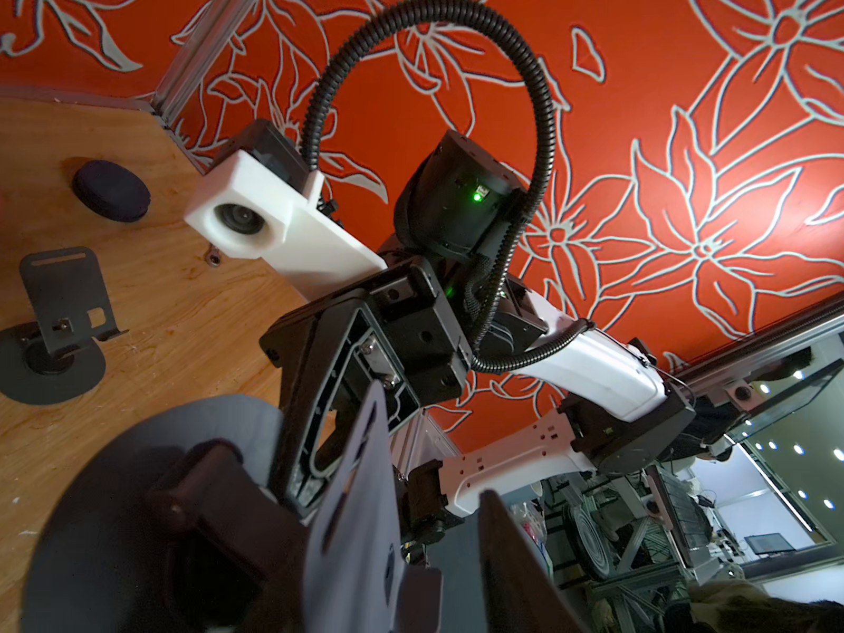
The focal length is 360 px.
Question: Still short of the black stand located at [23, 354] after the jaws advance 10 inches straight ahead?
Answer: no

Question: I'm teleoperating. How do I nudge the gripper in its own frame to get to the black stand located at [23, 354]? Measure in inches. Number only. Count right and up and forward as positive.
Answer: -14, -4, 9

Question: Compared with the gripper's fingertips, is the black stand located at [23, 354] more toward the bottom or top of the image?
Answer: top

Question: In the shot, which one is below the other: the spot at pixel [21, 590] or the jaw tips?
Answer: the spot at pixel [21, 590]

